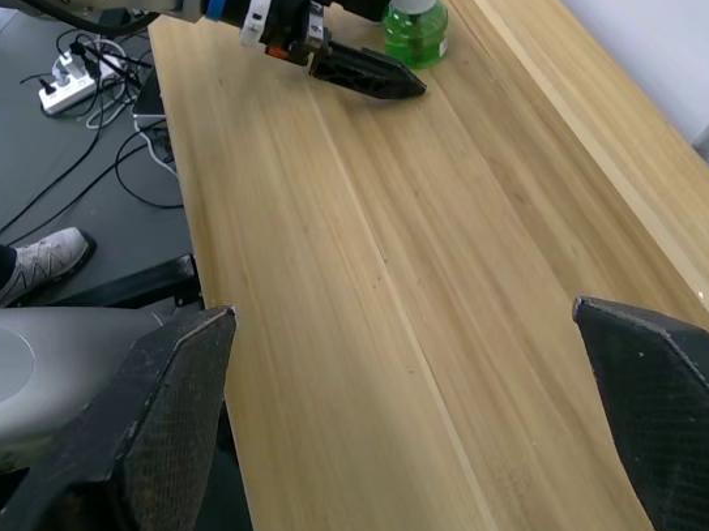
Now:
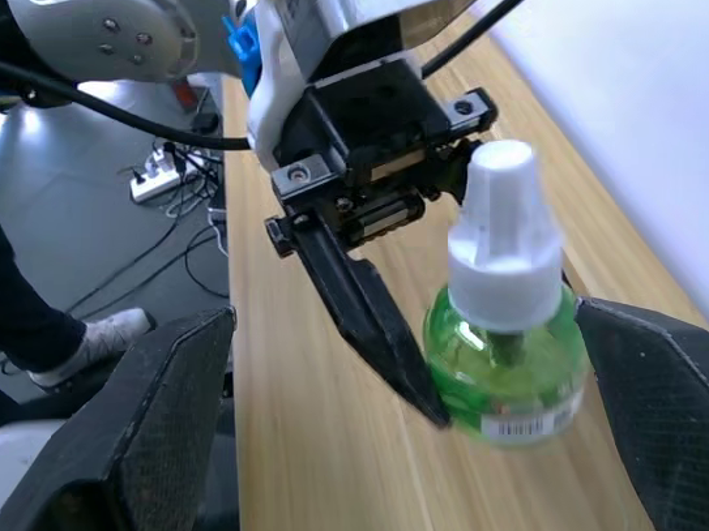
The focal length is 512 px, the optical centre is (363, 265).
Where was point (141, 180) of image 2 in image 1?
[51, 90]
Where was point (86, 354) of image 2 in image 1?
[22, 280]
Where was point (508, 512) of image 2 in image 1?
[502, 327]
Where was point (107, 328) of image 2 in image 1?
[40, 250]
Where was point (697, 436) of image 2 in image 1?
on the gripper
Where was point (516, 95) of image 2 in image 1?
out of view
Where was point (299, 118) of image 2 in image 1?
moved
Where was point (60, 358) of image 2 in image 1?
out of view
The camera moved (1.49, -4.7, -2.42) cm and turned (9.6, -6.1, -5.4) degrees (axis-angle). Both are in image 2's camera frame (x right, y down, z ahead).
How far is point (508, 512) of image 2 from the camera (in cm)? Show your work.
Match in image 1: (502, 327)
Lens distortion: small
Corrected for the turn = (502, 327) rotated by (-9.6, 6.1, 5.4) degrees = (558, 437)
Shift in y = 437 - 512 = -75 px
Pixels from centre = 437 - 265 = 172 px
Depth = (focal length * move down - pixels from centre * move ahead) / shift = (512 * (-4.7) - 172 * (-2.42)) / (-75) = (-2406.4 - (-416.24)) / (-75) = -1990.16 / (-75) = 26.5 cm
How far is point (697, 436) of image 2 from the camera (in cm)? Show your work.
Match in image 1: it moves with the camera, so can't triangulate
Depth ≈ 6.8 cm
